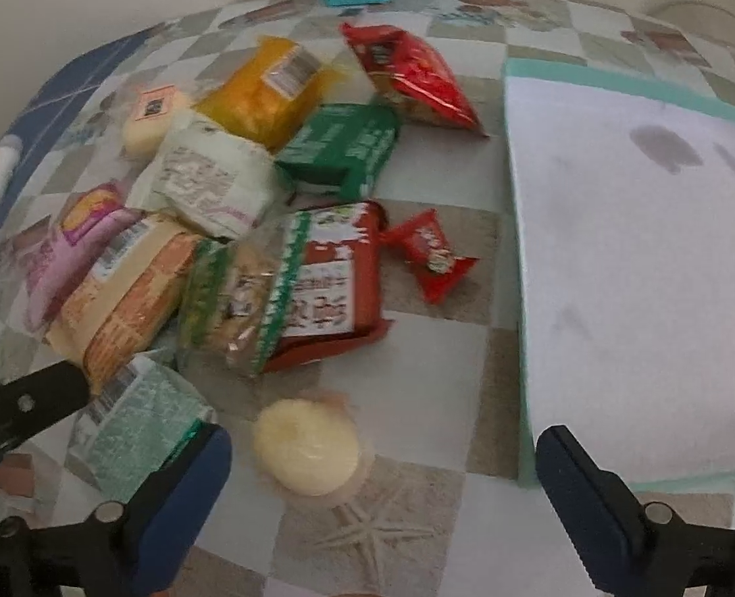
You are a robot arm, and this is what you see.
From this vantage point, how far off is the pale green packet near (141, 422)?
The pale green packet near (141, 422) appears at a camera distance of 0.141 m.
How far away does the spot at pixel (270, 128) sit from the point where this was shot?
The distance between the lens and the spot at pixel (270, 128) is 0.213 m.
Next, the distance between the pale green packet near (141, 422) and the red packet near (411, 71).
The distance of the pale green packet near (141, 422) from the red packet near (411, 71) is about 0.199 m.
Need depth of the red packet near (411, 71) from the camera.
The distance from the camera to the red packet near (411, 71) is 0.175 m.
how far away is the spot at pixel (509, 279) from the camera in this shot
By my estimate, the spot at pixel (509, 279) is 0.175 m from the camera.
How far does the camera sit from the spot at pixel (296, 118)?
Relative to the camera, the spot at pixel (296, 118) sits at a depth of 0.229 m.
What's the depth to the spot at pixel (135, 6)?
By my estimate, the spot at pixel (135, 6) is 0.409 m from the camera.
